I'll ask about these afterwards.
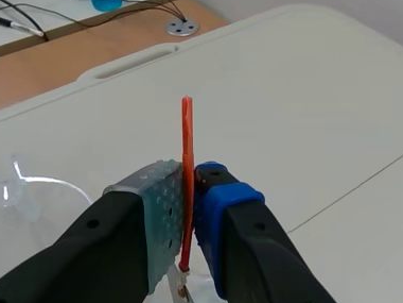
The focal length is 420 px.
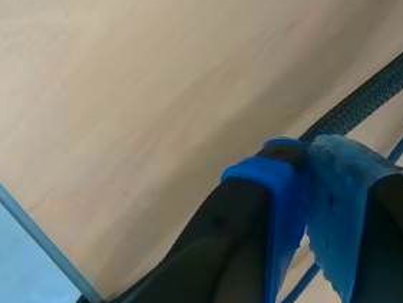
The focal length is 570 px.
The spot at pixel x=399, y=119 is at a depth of 30 centimeters.
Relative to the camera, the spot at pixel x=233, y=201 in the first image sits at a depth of 10 centimeters.
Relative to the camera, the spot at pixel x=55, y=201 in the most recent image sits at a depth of 31 centimeters.
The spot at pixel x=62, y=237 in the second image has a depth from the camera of 31 centimeters.
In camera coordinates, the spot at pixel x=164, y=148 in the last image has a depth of 30 centimeters.
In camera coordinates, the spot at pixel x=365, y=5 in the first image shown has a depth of 64 centimeters.
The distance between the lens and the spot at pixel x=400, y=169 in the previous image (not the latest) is 36 centimeters.
